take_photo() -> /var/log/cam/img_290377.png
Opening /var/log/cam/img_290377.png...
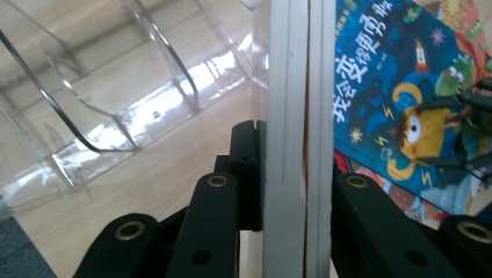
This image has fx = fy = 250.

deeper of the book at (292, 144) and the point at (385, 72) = the point at (385, 72)
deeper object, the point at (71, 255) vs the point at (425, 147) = the point at (425, 147)
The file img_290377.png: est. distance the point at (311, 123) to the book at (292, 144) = 0.3in
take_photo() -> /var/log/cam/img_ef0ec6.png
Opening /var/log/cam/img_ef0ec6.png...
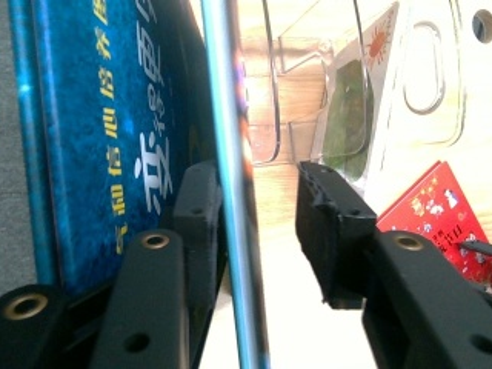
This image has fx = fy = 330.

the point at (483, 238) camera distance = 19.4in
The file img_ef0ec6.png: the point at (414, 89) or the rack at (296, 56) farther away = the rack at (296, 56)
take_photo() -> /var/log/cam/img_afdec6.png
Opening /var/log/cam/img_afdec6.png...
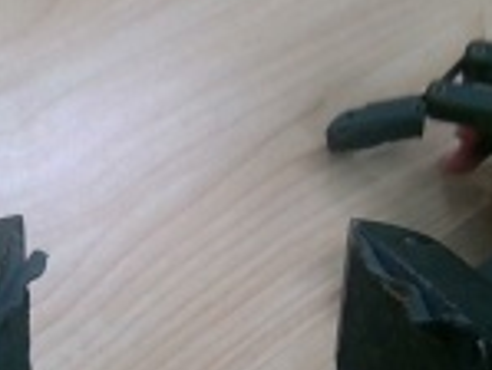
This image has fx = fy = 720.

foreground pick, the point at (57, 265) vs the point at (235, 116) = the point at (57, 265)
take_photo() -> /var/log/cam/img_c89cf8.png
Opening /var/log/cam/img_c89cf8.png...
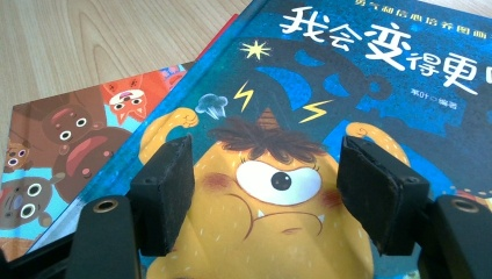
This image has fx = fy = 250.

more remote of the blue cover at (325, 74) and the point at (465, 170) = the blue cover at (325, 74)
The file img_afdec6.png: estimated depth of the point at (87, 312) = 9.9in
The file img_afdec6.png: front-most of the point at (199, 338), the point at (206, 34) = the point at (199, 338)
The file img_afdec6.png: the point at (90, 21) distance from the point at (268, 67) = 3.4in
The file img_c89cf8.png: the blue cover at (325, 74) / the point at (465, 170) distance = 3.0in
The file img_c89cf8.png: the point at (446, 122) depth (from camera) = 4.8in
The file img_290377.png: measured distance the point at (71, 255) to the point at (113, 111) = 6.4in
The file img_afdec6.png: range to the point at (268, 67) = 13.4in
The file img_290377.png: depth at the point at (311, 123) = 2.5in
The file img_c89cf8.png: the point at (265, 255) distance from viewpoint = 3.6in
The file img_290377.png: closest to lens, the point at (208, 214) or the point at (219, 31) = the point at (208, 214)
